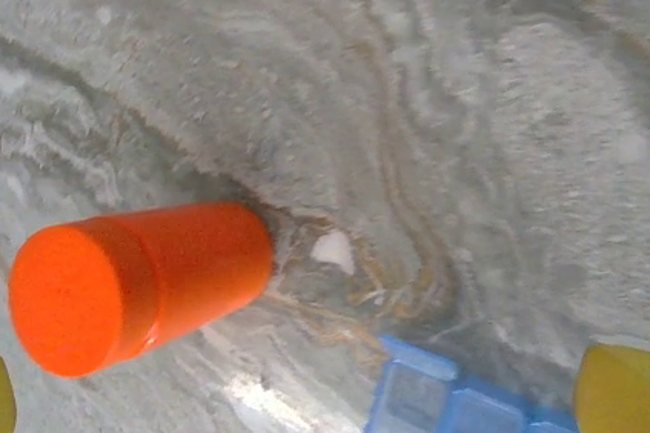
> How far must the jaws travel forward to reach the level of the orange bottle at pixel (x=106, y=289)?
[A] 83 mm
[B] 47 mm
[A] 83 mm
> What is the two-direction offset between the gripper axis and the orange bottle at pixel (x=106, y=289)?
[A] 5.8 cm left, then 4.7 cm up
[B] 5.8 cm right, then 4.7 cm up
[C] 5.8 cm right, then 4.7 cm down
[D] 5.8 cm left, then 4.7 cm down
[D] 5.8 cm left, then 4.7 cm down
